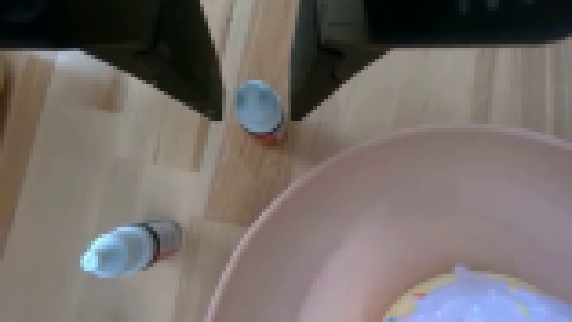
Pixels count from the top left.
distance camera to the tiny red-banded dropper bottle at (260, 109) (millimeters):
100
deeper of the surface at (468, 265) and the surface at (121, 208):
surface at (121, 208)
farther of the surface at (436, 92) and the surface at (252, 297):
surface at (436, 92)
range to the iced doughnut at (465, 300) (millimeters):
95
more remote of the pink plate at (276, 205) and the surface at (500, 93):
surface at (500, 93)
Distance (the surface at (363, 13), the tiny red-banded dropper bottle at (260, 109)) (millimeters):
67
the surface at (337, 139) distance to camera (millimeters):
136
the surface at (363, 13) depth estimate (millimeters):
36
